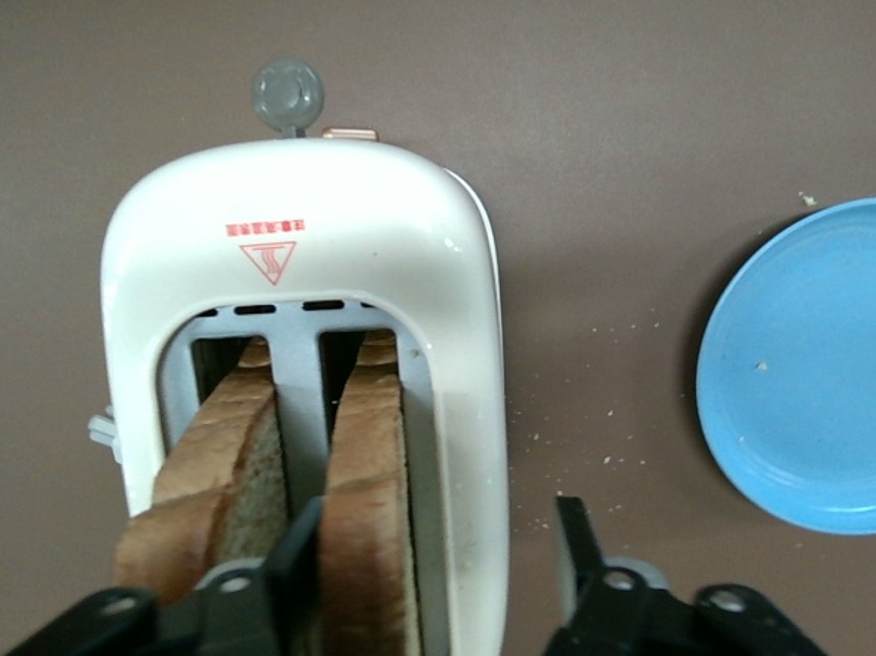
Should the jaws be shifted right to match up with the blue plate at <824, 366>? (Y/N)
Y
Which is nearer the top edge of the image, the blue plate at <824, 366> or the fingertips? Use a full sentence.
The blue plate at <824, 366> is nearer the top of the image than the fingertips.
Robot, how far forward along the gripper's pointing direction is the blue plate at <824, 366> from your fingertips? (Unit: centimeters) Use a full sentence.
The axial distance from the jaws to the blue plate at <824, 366> is 18.1 centimeters.
